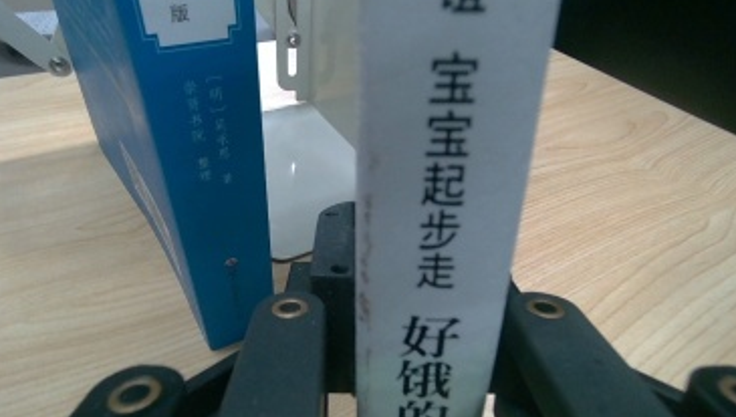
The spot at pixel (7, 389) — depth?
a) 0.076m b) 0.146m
b
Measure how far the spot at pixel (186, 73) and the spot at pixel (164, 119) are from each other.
0.013m
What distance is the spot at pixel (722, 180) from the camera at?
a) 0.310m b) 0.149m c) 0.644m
a
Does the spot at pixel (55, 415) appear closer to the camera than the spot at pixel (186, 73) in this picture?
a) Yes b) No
b
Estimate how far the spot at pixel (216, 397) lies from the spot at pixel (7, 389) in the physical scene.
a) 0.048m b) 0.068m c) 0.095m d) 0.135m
d
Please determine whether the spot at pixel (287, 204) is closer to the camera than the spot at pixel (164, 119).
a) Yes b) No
b
